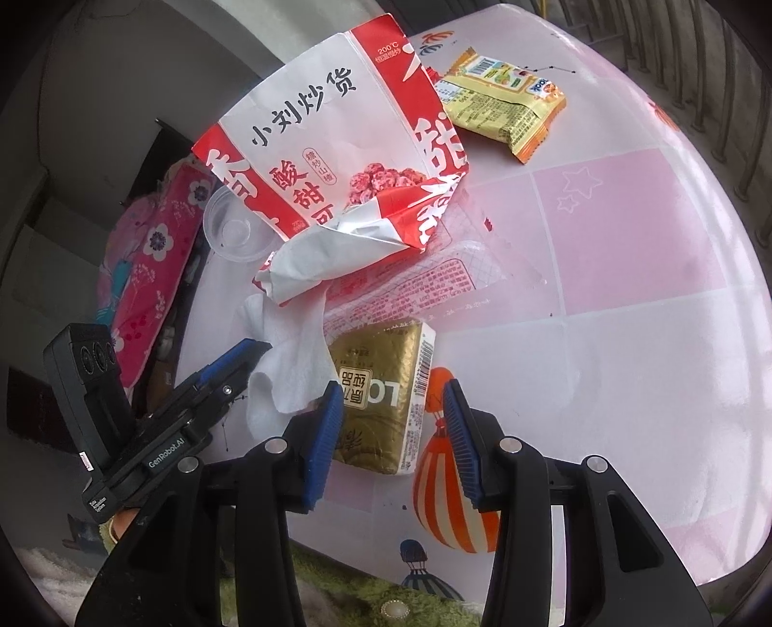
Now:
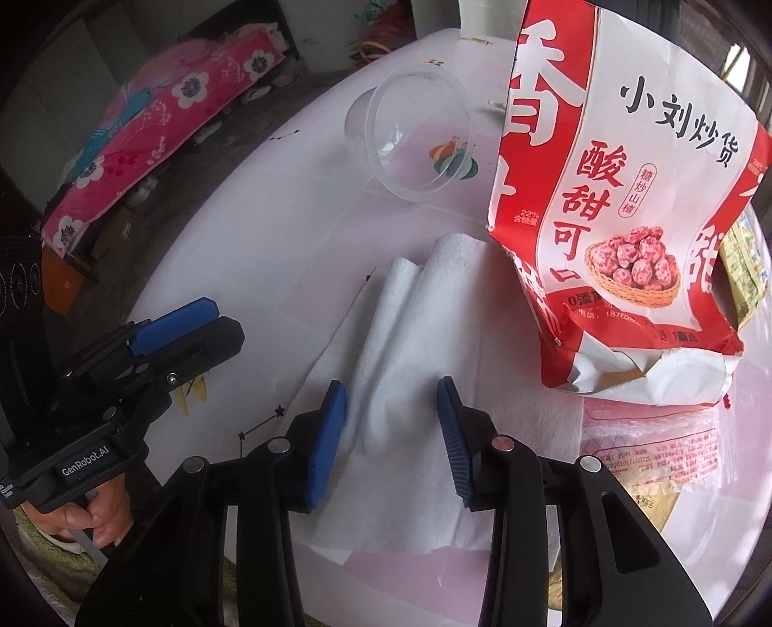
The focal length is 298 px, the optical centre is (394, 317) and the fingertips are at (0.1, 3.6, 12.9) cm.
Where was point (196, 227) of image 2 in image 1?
[186, 336]
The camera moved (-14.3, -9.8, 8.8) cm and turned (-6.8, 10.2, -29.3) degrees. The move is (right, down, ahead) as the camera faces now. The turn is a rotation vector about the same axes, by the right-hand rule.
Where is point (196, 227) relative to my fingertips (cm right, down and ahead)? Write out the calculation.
Match in image 1: (186, 336)
Lens distortion: too large to triangulate
Depth ≈ 16.4 cm
Right of the camera ≈ -13.6 cm
Down from the camera ≈ -6.2 cm
From the fingertips = (right, down, depth) − fingertips = (-13.6, -6.2, 16.4) − (0.1, 3.6, 12.9) = (-13.7, -9.8, 3.5) cm
Is that point where the fingertips would close? no
